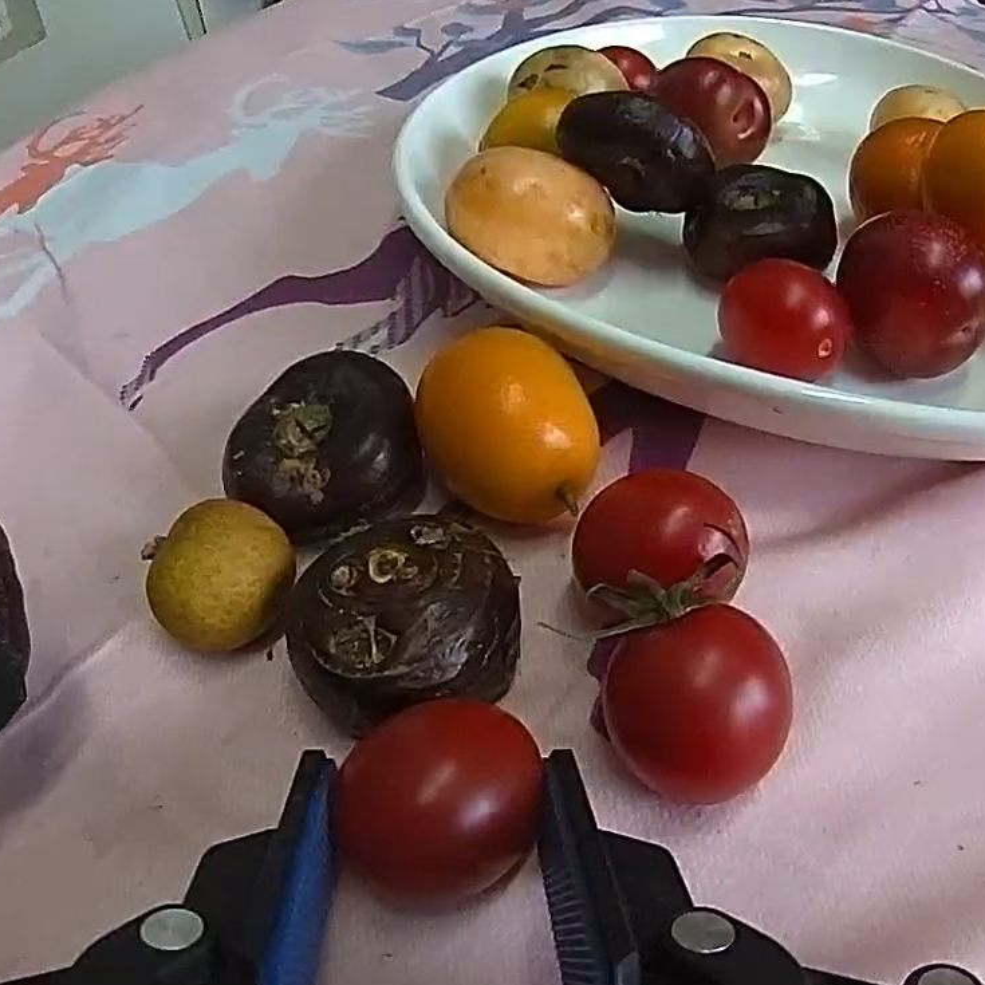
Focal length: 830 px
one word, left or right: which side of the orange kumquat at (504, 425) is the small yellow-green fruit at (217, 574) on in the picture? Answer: Left
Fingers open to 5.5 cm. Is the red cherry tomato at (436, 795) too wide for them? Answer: No
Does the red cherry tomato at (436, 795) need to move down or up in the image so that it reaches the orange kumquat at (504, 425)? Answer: Up
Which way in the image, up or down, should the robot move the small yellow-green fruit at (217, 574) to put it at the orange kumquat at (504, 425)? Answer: Up
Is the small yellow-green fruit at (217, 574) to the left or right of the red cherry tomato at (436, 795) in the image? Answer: Left
